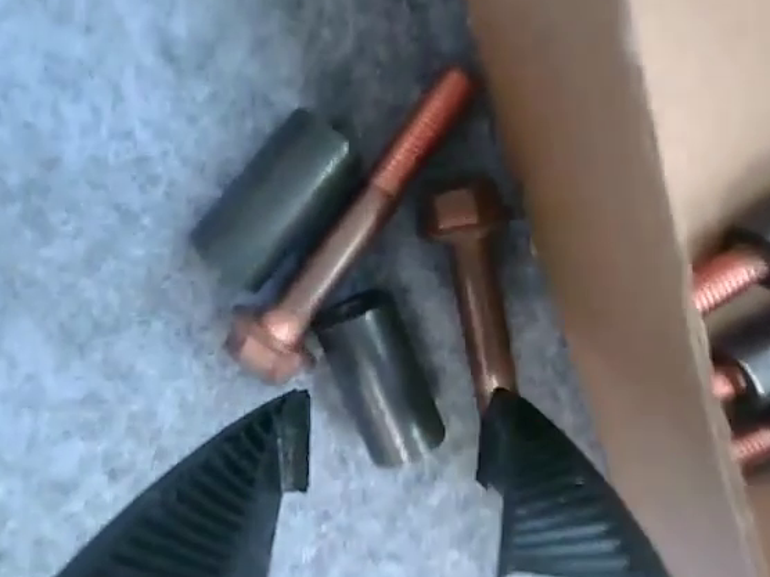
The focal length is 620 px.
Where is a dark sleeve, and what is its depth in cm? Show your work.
Pixel: (380, 377)
Opposite edges: (346, 301), (414, 461)
Span in pixels = sqrt((414 - 346)^2 + (461 - 301)^2) = 174 px
Actual span: about 3.6 cm
Distance = focal length * actual span / span in pixels = 620 * 3.6 / 174 = 12.8 cm
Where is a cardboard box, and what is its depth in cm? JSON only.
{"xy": [583, 231], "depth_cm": 10.5}
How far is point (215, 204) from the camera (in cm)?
11.9
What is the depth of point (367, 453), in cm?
14.2
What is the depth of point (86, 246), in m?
0.125
